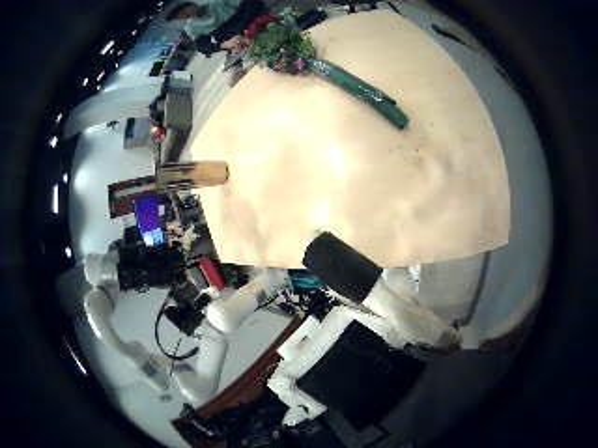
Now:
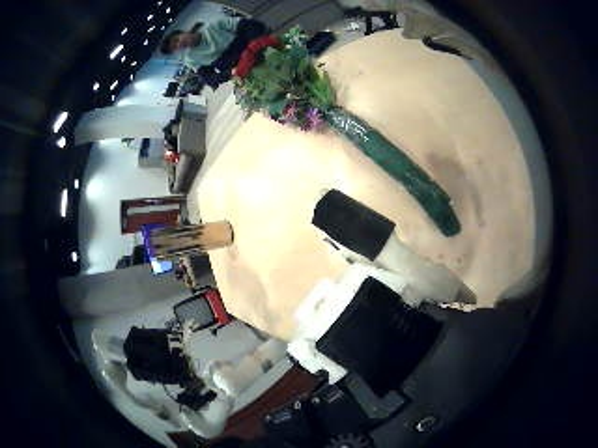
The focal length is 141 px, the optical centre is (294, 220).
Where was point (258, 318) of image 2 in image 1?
[252, 253]
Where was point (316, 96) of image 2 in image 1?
[301, 51]
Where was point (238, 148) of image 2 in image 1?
[234, 98]
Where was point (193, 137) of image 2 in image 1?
[179, 110]
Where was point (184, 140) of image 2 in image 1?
[170, 114]
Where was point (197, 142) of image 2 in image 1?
[182, 116]
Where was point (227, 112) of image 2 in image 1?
[215, 81]
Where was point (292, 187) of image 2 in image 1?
[282, 115]
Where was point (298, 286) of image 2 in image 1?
[287, 197]
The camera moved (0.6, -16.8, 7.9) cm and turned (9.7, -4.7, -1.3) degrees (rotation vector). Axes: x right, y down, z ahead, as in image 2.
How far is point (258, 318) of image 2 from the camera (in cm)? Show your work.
Match in image 1: (252, 253)
Lens distortion: too large to triangulate
Estimated depth ≈ 49.2 cm
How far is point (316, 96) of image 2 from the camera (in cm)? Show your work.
Match in image 1: (301, 51)
Lens distortion: too large to triangulate
Estimated depth ≈ 19.9 cm
